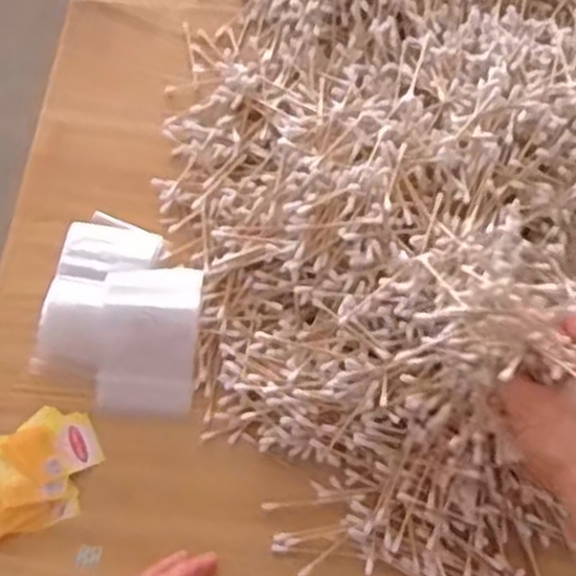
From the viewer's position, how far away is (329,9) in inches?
26.44

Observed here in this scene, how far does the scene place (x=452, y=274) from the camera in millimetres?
525

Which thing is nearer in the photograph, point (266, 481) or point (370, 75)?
point (266, 481)

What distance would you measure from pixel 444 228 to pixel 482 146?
0.07 meters

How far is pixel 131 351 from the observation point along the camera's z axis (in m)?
0.57

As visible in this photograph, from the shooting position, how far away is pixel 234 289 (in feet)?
1.93

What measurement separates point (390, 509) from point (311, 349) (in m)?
0.12

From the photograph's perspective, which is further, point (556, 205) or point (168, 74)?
point (168, 74)

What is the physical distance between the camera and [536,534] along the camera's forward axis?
527mm

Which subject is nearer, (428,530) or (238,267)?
(428,530)

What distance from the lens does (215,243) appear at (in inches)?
23.65

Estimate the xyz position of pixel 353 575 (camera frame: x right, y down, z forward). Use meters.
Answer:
(0.042, 0.183, 0.513)

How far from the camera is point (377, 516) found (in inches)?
20.41

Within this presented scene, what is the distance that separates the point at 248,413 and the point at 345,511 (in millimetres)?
92

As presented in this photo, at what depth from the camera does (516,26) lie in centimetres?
64.8

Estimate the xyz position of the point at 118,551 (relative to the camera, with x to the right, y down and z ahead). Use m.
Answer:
(-0.111, 0.173, 0.529)

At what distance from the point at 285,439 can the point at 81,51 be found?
0.35m

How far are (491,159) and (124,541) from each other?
0.35 m

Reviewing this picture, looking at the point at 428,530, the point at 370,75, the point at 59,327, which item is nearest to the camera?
the point at 428,530

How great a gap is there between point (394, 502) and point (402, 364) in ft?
0.29

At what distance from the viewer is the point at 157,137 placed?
67.0cm

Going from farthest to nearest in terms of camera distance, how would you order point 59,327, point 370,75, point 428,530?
point 370,75
point 59,327
point 428,530

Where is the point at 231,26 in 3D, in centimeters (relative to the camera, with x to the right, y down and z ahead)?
(-4.6, -21.1, 70.5)
